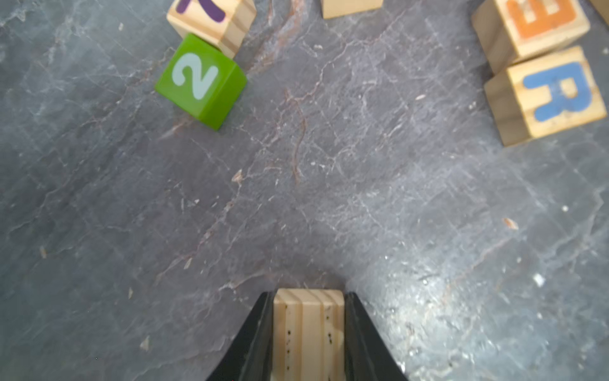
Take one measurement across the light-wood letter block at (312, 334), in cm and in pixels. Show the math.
Physical size ≈ 2.7 cm
Endpoints: (273, 334), (343, 334)
Size in the image = 343 - 273 = 70 px
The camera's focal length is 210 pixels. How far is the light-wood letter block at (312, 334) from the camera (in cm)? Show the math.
Distance from the camera = focal length · physical size / size in the image = 210 · 2.7 / 70 = 8.1 cm
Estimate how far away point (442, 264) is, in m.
0.10
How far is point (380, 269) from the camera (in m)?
0.10
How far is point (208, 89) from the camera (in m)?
0.10
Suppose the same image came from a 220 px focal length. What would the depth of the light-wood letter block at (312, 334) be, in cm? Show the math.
Distance from the camera = focal length · physical size / size in the image = 220 · 2.7 / 70 = 8.5 cm
